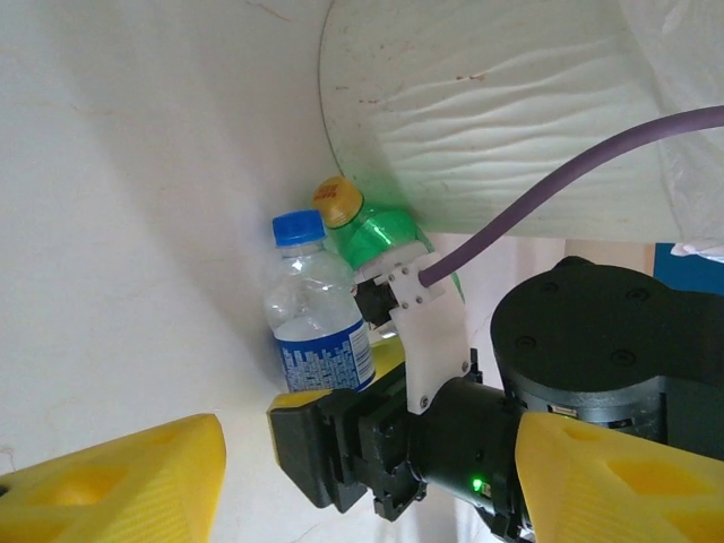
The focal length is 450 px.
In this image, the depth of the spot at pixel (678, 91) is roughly 174mm.
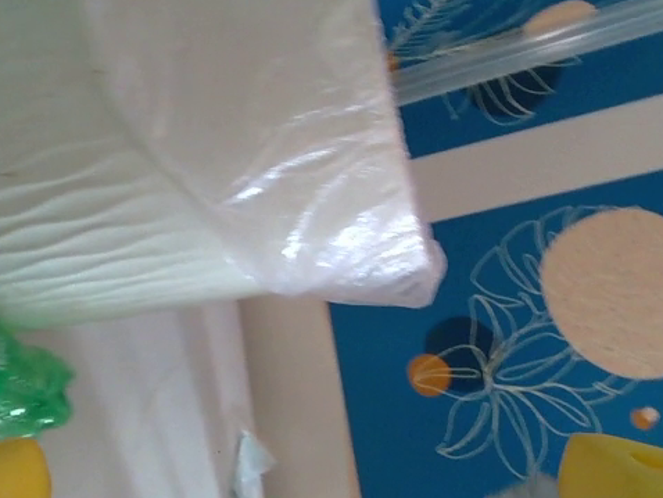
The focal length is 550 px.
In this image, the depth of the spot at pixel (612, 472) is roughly 82mm.
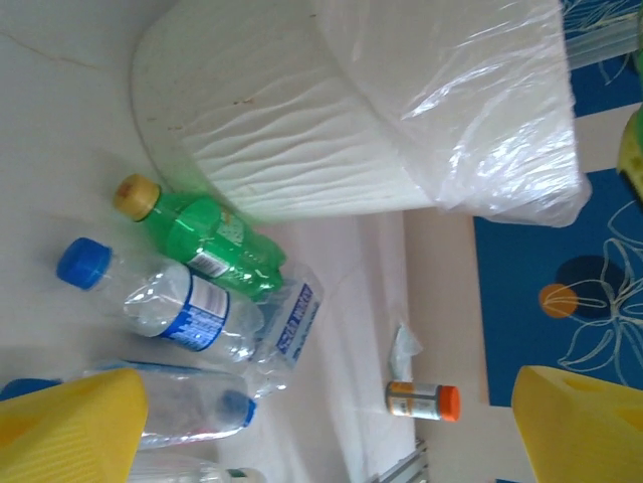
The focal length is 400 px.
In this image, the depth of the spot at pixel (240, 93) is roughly 256mm.
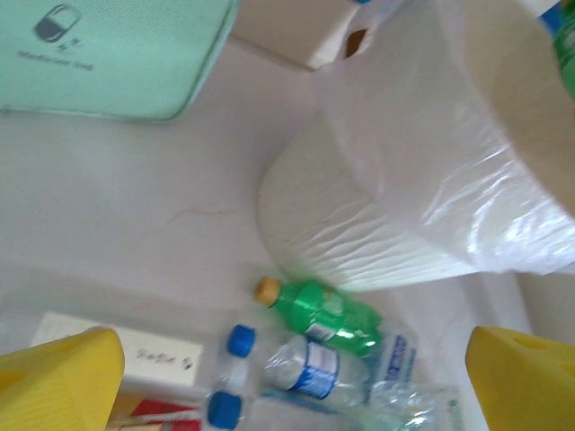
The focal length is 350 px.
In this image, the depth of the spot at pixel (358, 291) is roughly 417mm.
